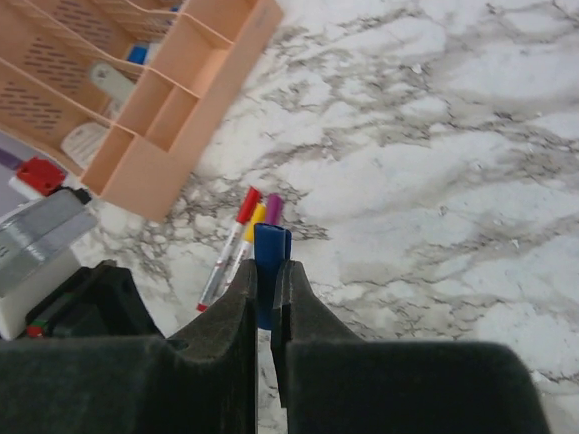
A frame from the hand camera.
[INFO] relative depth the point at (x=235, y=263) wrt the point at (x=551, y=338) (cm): 15.2
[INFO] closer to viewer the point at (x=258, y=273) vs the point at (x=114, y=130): point at (x=258, y=273)
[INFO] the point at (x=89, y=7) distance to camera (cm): 62.6
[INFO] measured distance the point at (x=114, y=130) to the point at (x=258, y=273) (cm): 42.0
